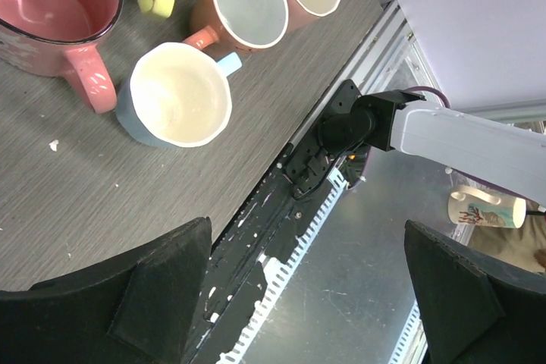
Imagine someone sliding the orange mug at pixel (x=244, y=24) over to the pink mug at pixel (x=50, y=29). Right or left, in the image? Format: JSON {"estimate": "left"}
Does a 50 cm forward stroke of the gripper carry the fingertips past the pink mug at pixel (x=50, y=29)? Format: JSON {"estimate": true}
